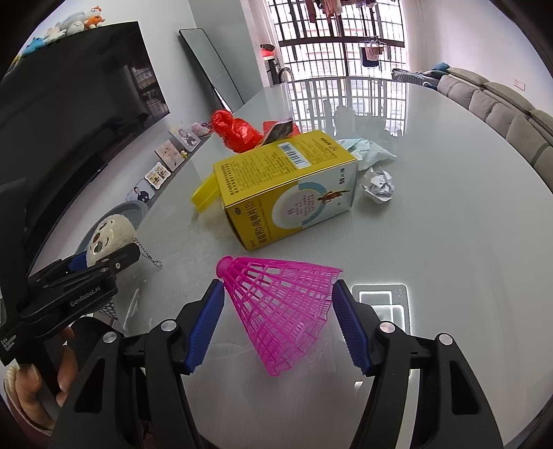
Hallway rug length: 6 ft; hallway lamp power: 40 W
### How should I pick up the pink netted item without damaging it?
Gently, without crushing the netting.

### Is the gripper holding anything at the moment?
No, its black fingers are open and aren't gripping anything.

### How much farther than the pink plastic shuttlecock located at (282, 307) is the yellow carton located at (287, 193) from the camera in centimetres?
Along the optical axis, the yellow carton located at (287, 193) is offset behind the pink plastic shuttlecock located at (282, 307) by 5.4 cm.

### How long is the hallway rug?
The hallway rug is 6 ft long.

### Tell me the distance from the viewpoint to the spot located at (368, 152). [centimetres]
The spot located at (368, 152) has a depth from the camera of 22.7 cm.

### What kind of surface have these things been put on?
They are on a smooth, shiny grey surface.

